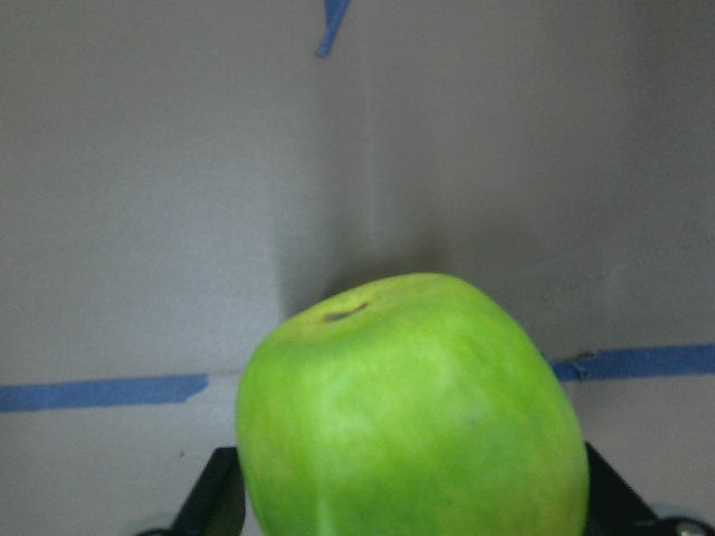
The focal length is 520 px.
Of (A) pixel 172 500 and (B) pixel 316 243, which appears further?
(A) pixel 172 500

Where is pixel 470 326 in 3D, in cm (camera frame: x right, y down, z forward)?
(2.8, 1.6, 13.6)

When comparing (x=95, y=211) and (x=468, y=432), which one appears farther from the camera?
(x=95, y=211)

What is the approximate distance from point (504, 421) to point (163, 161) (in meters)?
0.124

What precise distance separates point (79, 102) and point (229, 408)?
0.357 ft

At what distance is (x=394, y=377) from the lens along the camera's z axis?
127 millimetres

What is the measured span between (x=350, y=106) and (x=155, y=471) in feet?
0.469

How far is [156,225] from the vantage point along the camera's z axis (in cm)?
16.4

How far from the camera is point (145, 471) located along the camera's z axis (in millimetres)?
184

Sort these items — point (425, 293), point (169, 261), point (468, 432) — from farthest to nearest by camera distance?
point (169, 261) → point (425, 293) → point (468, 432)

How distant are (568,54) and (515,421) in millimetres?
100

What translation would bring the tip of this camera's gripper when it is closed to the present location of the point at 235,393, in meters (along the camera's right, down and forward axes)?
(-0.054, -0.016, 0.015)

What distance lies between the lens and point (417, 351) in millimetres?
130

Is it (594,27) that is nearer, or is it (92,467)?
(594,27)

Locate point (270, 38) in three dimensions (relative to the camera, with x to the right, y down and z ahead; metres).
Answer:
(-0.027, -0.065, 0.149)

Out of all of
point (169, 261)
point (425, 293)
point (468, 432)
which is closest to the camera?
point (468, 432)

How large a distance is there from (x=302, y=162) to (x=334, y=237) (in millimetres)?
25

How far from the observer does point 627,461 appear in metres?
0.167

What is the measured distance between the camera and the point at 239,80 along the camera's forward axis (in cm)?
15.3

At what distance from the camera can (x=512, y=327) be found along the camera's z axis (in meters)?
0.146

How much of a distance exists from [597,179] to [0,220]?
188 millimetres

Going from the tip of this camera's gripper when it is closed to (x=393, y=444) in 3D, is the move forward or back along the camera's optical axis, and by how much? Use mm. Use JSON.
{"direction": "back", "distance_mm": 38}

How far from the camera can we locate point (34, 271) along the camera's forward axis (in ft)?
0.563

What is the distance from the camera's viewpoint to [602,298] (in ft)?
0.514

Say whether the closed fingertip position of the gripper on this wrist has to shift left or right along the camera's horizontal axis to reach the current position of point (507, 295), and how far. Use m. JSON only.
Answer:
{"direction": "right", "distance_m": 0.033}

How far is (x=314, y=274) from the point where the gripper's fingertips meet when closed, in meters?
0.063

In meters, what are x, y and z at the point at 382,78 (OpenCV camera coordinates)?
(0.005, -0.054, 0.149)
